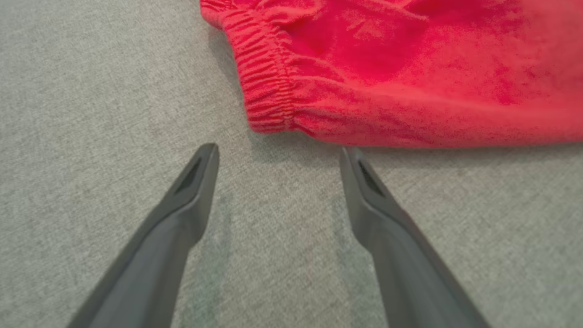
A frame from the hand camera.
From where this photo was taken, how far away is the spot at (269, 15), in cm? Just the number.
12
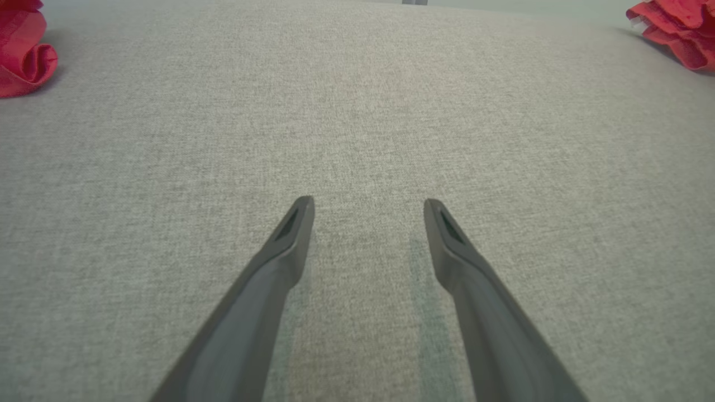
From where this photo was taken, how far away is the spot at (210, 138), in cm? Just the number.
14
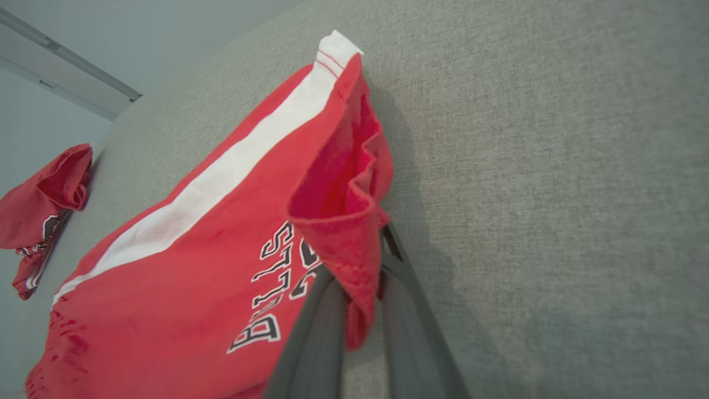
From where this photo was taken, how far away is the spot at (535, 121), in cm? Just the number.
11
